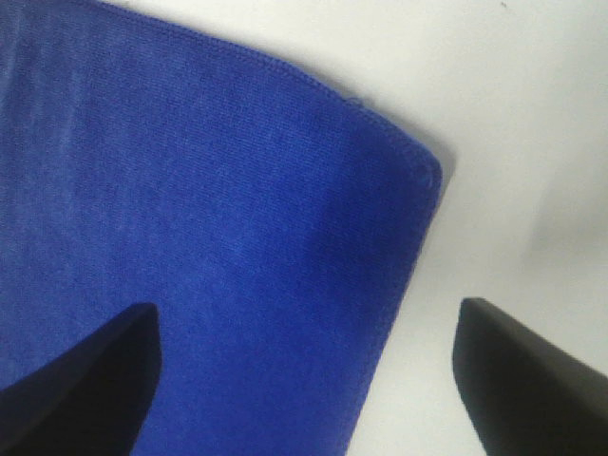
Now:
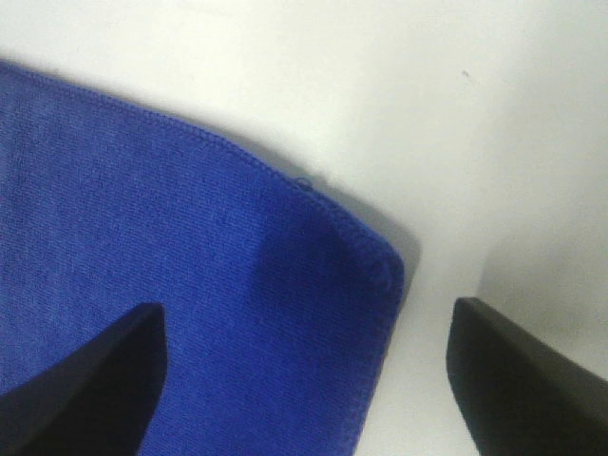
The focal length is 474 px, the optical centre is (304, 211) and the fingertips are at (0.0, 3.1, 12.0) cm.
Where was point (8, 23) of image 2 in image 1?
out of view
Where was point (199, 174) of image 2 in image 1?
[260, 97]
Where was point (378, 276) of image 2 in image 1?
[422, 178]
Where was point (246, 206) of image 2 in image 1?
[301, 125]
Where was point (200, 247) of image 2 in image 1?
[259, 162]
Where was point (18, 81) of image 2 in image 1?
[92, 12]
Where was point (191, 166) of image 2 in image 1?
[252, 90]
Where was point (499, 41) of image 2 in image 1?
out of view
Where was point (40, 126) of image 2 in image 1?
[112, 54]
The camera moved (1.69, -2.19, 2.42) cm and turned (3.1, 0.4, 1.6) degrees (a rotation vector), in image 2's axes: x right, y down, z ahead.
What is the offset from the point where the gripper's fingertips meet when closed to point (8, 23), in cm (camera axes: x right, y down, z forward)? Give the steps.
Match in image 1: out of view, so can't triangulate
Estimated depth ≈ 19.6 cm
Right of the camera ≈ -12.1 cm
Down from the camera ≈ -7.7 cm
Offset = (right, down, depth) - fingertips = (-12.1, -7.7, 19.6) - (0.0, 3.1, 12.0) = (-12.1, -10.8, 7.6) cm
Between the fingers? no
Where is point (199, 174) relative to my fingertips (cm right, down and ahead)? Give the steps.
Match in image 1: (260, 97)
Lens distortion: small
With the camera's turn undone = (260, 97) rotated by (-3.1, -0.4, -1.6) degrees = (254, 125)
Parallax in x = 254 - 199 = 55 px
Pixels from centre = 254 - 304 = -50 px
Depth = (focal length · move right - pixels from centre · move ahead) / parallax = (474 · 1.69 - (-50) · 2.42) / 55 = (801.06 - (-121)) / 55 = 922.06 / 55 = 16.8 cm
Right of the camera = (x - centre x) · depth / focal length = (199 - 304) · 16.8 / 474 = -3.7 cm
Down from the camera = (y - centre y) · depth / focal length = (174 - 211) · 16.8 / 474 = -1.3 cm
Offset = (right, down, depth) - fingertips = (-3.7, -1.3, 16.8) - (0.0, 3.1, 12.0) = (-3.7, -4.4, 4.8) cm
Between the fingers? no
